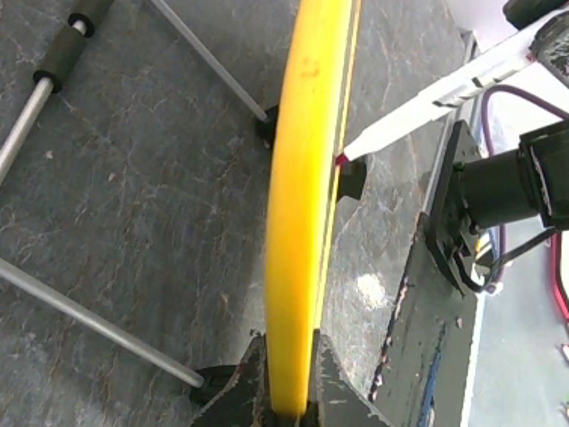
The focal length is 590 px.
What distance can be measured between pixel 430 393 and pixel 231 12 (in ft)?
0.917

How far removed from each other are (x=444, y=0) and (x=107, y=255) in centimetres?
60.4

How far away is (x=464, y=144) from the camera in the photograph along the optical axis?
60.0cm

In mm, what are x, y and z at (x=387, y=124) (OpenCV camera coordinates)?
(33, -28, 194)

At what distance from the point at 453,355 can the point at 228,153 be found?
26.7cm

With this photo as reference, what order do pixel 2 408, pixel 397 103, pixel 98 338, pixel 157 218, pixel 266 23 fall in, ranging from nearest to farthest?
pixel 2 408
pixel 98 338
pixel 157 218
pixel 266 23
pixel 397 103

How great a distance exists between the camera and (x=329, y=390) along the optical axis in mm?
106

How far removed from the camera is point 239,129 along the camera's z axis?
0.307m

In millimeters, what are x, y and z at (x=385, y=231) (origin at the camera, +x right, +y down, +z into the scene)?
(72, 13, 418)

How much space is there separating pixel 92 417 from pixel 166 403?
0.033 metres

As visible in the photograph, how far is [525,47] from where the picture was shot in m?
0.177

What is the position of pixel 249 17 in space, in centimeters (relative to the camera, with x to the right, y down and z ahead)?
(-1.9, -10.9, 34.3)

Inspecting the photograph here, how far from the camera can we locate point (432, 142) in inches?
21.60

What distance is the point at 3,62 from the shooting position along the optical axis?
20.7 centimetres

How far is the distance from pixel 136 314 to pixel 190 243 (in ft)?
0.148

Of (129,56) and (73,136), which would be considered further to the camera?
(129,56)

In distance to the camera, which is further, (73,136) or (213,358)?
(213,358)

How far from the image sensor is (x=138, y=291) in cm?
22.6

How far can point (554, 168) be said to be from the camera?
1.489ft

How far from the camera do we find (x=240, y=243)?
28.3cm

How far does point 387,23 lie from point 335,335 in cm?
30.7

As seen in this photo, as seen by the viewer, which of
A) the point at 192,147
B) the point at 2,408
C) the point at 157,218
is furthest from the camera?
the point at 192,147

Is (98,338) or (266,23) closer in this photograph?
(98,338)
